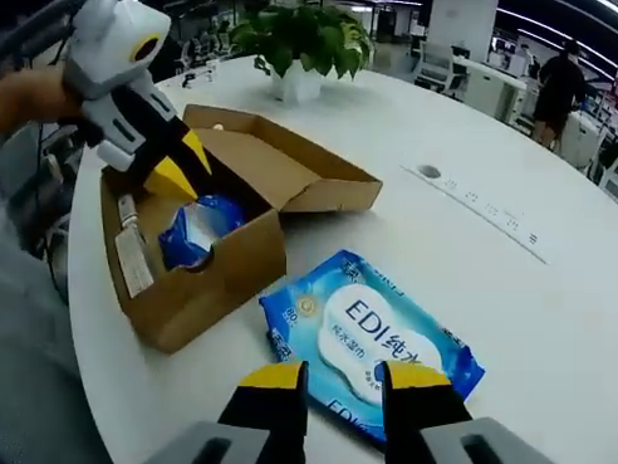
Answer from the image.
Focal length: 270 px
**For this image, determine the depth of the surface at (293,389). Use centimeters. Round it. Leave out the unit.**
8

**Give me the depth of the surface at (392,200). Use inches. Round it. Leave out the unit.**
14

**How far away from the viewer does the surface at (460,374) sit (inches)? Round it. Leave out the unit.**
6

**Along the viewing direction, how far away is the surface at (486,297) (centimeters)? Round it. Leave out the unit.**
24

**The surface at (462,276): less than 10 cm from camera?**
No

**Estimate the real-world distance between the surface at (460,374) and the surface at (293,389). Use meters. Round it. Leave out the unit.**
0.16

